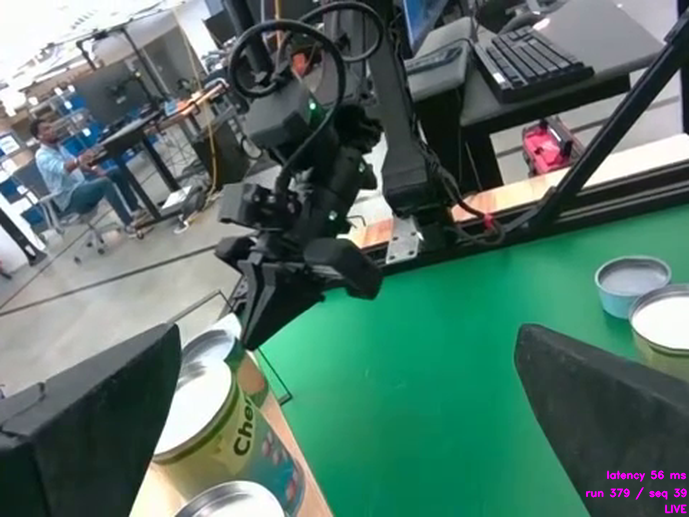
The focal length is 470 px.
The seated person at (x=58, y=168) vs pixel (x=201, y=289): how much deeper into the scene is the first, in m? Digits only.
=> 0.93
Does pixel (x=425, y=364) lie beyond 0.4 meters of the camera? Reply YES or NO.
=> YES
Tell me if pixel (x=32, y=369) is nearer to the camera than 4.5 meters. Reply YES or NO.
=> YES
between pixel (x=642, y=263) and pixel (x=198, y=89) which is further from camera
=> pixel (x=198, y=89)
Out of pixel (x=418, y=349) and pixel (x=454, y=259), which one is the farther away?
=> pixel (x=454, y=259)
